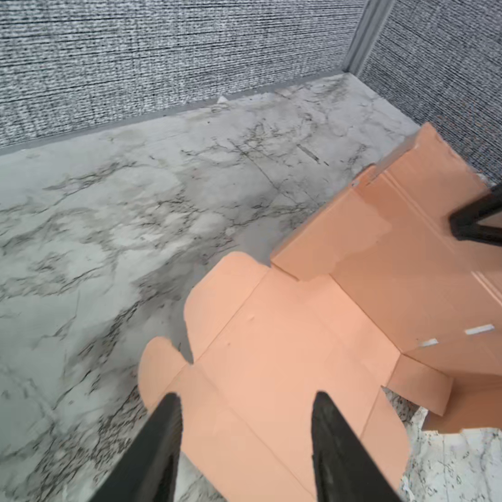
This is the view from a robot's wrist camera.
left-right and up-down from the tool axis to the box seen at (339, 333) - 9 centimeters right / 12 centimeters down
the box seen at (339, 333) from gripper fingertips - 21 centimeters
